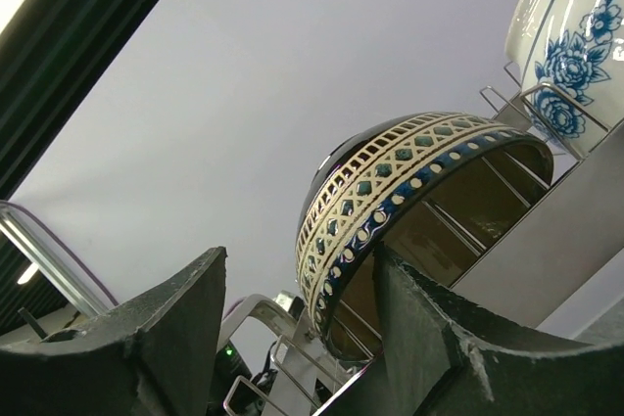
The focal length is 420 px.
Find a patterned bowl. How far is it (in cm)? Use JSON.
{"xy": [425, 186], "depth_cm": 12.4}
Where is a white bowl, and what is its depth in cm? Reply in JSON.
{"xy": [600, 20], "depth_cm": 14.4}
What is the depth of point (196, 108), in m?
0.804
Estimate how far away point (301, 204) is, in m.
0.789
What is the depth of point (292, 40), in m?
0.758
